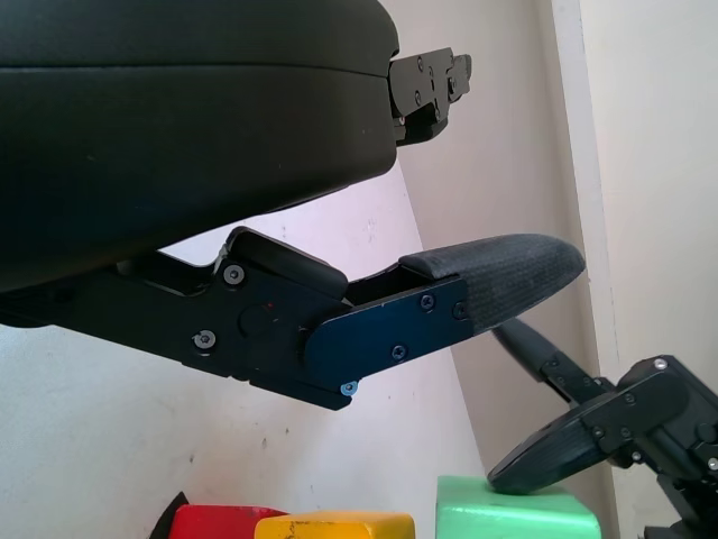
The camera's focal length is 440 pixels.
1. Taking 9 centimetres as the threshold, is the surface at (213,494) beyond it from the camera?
Yes
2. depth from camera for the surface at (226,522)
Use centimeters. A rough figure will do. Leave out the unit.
18
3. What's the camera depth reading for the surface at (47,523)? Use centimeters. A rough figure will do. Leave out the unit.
15
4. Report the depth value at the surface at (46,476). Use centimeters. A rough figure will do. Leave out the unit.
15
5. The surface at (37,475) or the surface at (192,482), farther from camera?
surface at (192,482)
